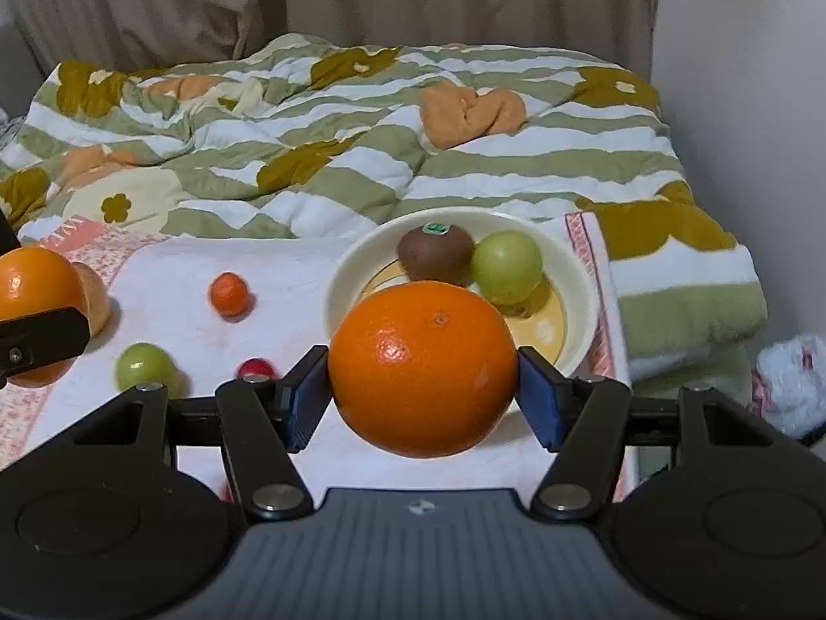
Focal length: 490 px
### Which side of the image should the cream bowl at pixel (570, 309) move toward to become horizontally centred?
left

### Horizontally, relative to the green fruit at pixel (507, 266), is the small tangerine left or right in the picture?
left

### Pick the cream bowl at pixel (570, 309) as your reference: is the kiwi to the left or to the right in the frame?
left

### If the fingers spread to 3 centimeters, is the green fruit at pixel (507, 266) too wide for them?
yes

